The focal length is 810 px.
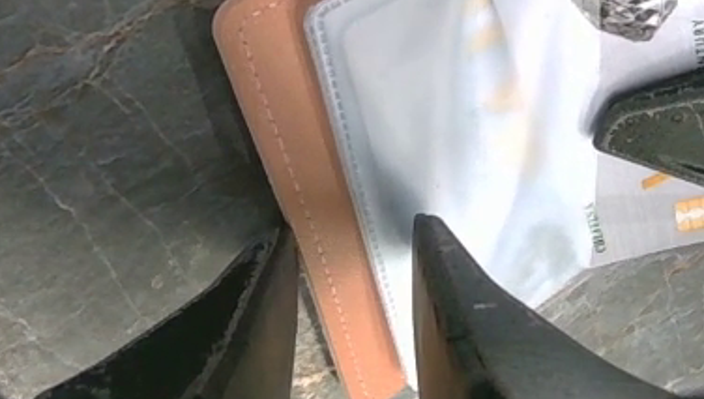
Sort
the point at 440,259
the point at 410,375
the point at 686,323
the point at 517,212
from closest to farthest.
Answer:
the point at 440,259 → the point at 517,212 → the point at 410,375 → the point at 686,323

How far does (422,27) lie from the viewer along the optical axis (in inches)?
5.19

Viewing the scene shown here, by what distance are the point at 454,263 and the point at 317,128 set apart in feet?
0.113

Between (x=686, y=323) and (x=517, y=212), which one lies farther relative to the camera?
(x=686, y=323)

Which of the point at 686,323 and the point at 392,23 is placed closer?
the point at 392,23

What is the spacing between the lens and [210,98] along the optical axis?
13.0cm

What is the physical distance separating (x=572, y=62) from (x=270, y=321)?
0.077m

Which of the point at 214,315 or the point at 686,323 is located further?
the point at 686,323

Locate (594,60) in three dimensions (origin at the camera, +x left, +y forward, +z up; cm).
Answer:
(-4.5, 14.7, 2.6)

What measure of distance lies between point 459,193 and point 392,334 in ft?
0.116

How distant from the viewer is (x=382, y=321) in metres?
0.167

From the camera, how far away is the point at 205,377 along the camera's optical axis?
80mm

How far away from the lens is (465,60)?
0.138 m

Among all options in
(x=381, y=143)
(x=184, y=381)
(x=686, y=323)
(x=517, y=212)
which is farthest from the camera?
(x=686, y=323)

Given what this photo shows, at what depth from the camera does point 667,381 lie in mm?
255

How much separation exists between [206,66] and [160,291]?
44mm

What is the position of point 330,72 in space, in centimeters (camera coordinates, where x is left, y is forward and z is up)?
(0.3, 12.9, 2.1)

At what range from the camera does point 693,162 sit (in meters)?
0.153

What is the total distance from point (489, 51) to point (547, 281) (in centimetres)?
6.2

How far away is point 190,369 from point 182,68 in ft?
0.187

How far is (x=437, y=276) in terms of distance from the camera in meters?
0.112

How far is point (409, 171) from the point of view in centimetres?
14.6

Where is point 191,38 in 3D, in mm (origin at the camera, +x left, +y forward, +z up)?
(24, 122, 25)
